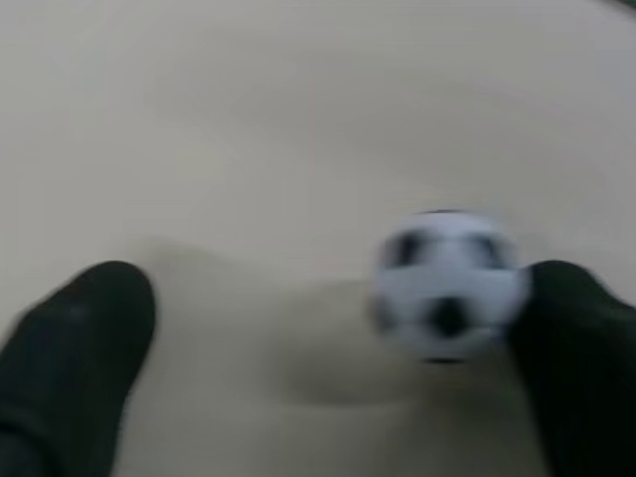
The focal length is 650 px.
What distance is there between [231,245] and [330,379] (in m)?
0.033

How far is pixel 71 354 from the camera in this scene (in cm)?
7.0

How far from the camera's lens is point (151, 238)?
0.123 metres

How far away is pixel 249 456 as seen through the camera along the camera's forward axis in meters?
0.097

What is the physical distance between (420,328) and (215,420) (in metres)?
0.036

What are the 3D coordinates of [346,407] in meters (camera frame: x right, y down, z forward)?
(0.004, 0.027, 0.103)

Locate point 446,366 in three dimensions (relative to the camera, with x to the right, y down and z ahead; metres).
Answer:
(0.021, 0.021, 0.107)

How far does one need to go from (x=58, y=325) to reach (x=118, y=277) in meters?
0.021

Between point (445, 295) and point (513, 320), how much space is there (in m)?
0.016

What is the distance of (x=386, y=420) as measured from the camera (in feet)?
0.334

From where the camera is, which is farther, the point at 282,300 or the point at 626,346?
the point at 282,300

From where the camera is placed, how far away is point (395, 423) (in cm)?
10.1

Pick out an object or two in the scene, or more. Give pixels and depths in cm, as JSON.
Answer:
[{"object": "ball", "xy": [446, 286], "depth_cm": 9.0}]

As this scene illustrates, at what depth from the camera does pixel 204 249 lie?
0.122m

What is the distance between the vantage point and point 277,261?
0.394 feet

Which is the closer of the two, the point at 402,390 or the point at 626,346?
the point at 626,346

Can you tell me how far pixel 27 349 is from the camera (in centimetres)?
6.8
